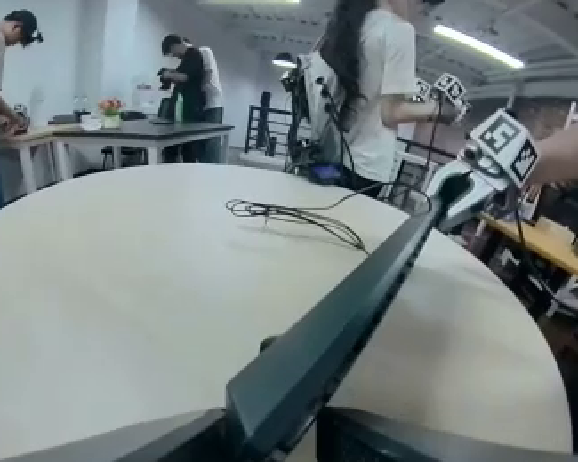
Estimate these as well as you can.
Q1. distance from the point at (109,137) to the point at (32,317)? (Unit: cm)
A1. Roughly 137.4 cm in a straight line.

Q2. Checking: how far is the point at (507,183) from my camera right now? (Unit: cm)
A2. Roughly 33.3 cm.

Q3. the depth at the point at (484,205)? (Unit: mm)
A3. Depth: 363 mm.

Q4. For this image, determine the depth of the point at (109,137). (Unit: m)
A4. Looks like 1.238 m.

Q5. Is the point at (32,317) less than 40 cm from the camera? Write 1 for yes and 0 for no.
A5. 1

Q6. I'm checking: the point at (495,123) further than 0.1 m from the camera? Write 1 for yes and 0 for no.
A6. 1

